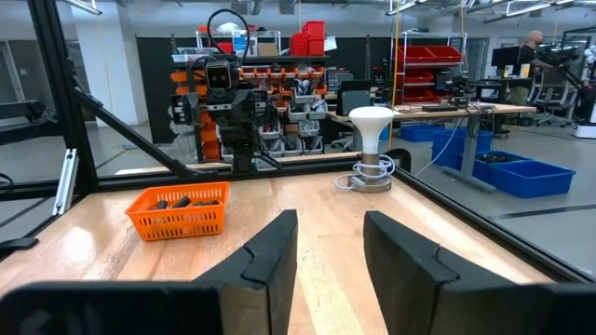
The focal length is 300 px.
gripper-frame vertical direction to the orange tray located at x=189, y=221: Down.
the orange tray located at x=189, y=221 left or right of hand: Left.
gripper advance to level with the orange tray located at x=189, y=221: 13 in.
